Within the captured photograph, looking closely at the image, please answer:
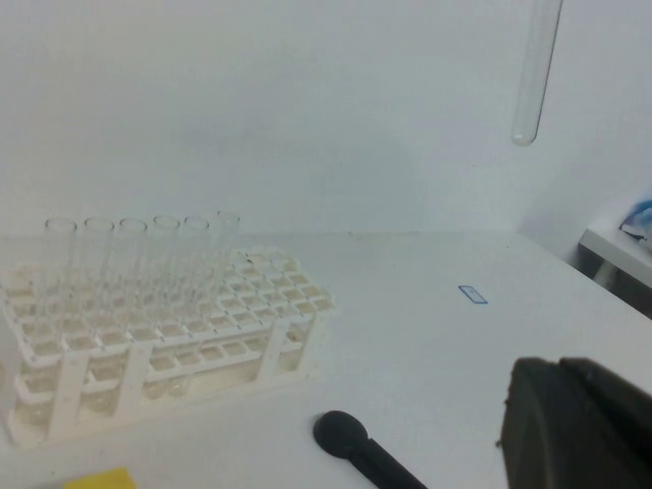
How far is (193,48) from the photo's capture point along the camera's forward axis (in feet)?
1.95

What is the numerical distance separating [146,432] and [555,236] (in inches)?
32.08

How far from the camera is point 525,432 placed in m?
0.10

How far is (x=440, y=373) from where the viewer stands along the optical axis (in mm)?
605

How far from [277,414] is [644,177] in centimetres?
87.1

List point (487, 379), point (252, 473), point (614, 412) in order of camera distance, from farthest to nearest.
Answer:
point (487, 379), point (252, 473), point (614, 412)

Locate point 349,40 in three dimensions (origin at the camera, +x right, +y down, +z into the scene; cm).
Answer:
(3.3, -23.0, 67.0)

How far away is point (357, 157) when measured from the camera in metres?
0.76

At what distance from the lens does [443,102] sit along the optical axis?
0.78m

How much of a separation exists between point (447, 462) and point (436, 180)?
1.464 ft

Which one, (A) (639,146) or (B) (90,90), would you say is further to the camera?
(A) (639,146)

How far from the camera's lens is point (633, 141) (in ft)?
3.29

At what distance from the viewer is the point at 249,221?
28.72 inches

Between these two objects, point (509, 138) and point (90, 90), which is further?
point (509, 138)

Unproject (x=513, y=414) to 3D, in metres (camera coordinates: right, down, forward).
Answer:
(0.035, 0.029, 0.113)

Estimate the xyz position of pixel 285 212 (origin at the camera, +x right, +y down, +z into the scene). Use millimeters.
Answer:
(-41, -49, 749)

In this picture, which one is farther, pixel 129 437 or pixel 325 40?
pixel 325 40

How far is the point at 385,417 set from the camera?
0.52 m

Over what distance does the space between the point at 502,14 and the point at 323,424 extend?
1.800 feet

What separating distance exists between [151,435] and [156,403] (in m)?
0.02

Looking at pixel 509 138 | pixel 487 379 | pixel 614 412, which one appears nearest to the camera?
pixel 614 412

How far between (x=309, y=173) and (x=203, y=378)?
333 millimetres

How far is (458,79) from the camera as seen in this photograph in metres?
0.77
